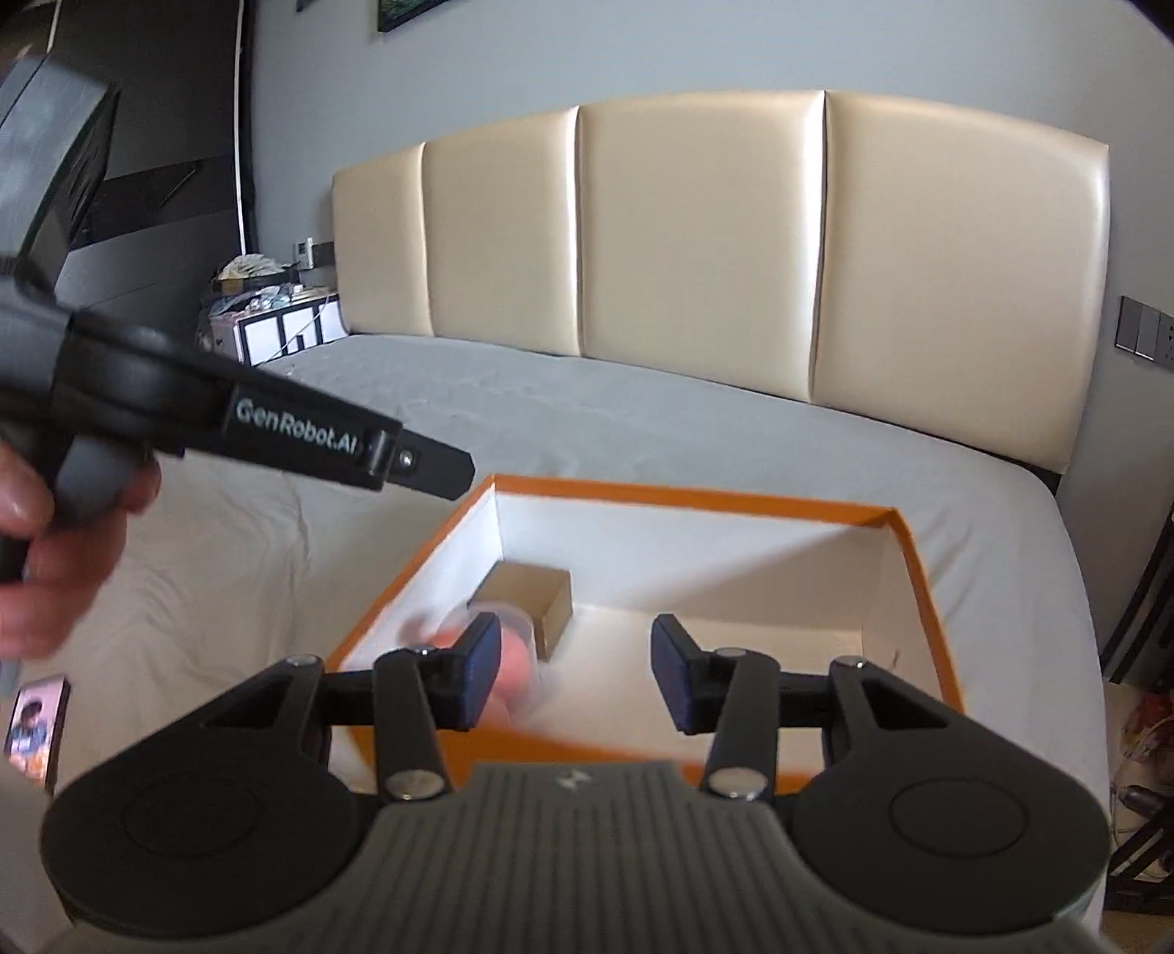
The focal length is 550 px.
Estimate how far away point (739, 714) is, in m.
0.074
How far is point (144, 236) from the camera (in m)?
1.489
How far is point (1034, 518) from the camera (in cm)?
52.2
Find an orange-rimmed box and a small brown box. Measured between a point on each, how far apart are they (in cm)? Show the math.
Orange-rimmed box: pixel (808, 584), depth ≈ 37.6 cm
Small brown box: pixel (540, 591), depth ≈ 40.1 cm
Offset across the image ≈ 19.7 cm
Depth offset = 40.1 − 37.6 = 2.5 cm
Straight-line distance = √(offset across the image² + depth offset²) = √(19.7² + 2.5²) = 19.9 cm
